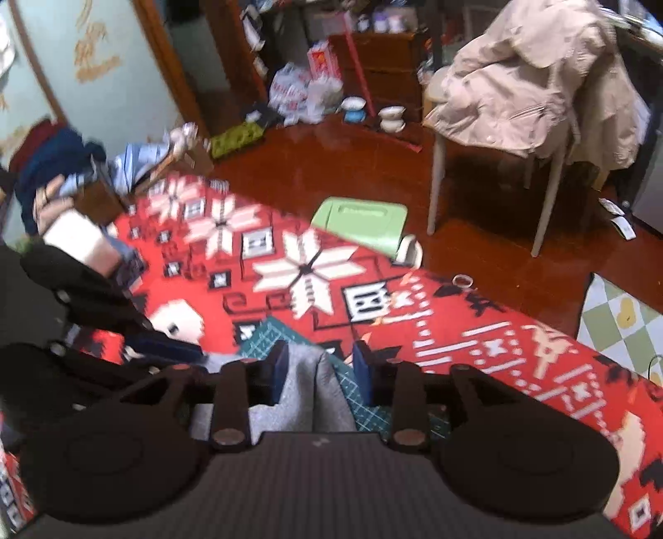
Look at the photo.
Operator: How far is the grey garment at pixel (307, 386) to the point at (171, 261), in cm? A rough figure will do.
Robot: 22
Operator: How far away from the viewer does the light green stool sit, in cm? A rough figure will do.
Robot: 53
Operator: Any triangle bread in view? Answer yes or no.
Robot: No.
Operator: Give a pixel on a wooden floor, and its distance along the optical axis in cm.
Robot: (352, 166), 125 cm
